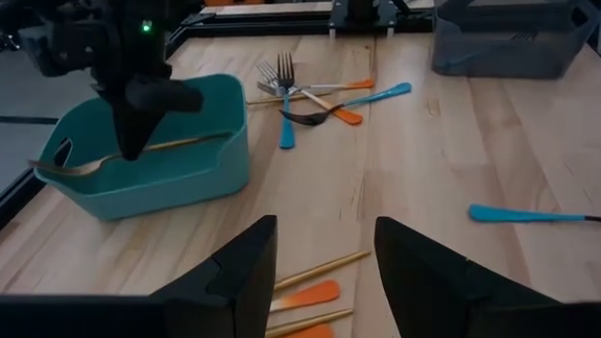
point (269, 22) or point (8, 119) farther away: Point (8, 119)
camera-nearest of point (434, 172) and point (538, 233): Point (538, 233)
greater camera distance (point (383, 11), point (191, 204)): Point (383, 11)
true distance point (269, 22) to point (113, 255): 558 millimetres
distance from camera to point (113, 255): 325 millimetres
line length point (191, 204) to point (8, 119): 2736 millimetres
